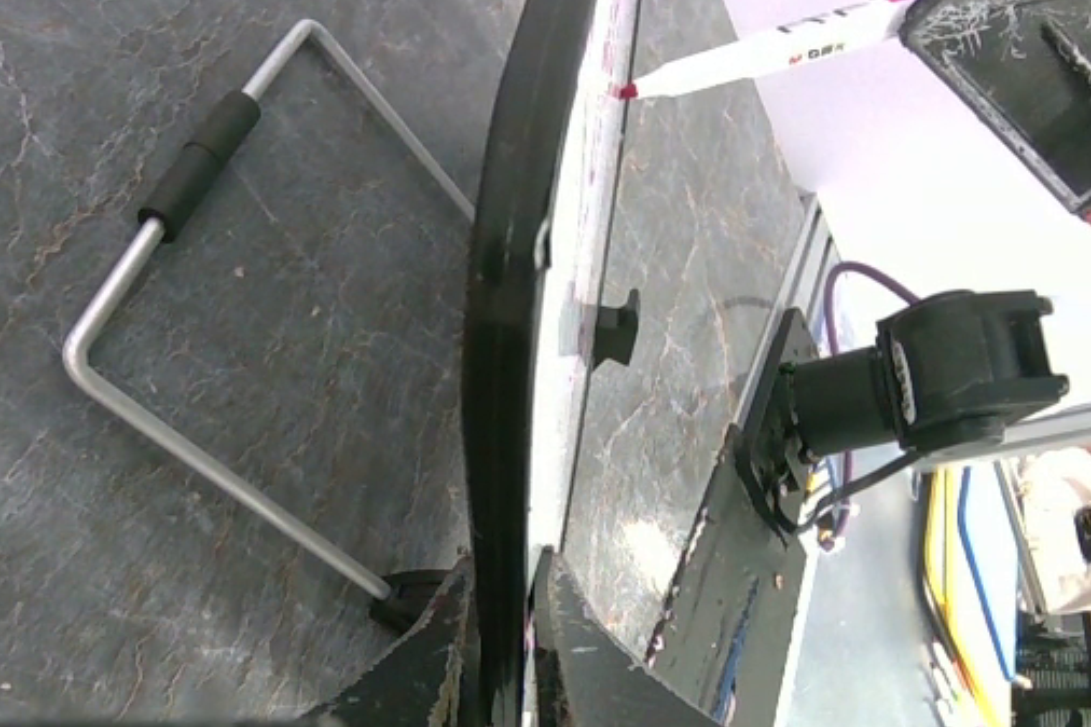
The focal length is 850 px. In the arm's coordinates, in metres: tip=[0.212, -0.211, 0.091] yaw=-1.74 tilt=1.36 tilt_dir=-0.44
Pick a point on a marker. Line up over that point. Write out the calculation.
Marker: at (857, 26)
Where the gripper would land: (228, 632)
Offset right in the image ≈ 0.065 m
Offset up in the image ≈ 0.142 m
Image right, in the arm's axes = (cos(yaw), sin(yaw)) = (cos(-1.74), sin(-1.74)) = (-0.168, -0.986)
Image up, in the arm's axes = (-sin(yaw), cos(yaw)) = (0.986, -0.168)
Move = offset right · image right + offset up · image up = 0.065 · (-0.168, -0.986) + 0.142 · (0.986, -0.168) = (0.129, -0.088) m
New position = tip + move = (0.212, -0.211) + (0.129, -0.088) = (0.341, -0.299) m
Distance to move = √(0.129² + (-0.088)²) = 0.156 m
Already lined up (within 0.02 m)? 0.156 ≥ 0.02, so no
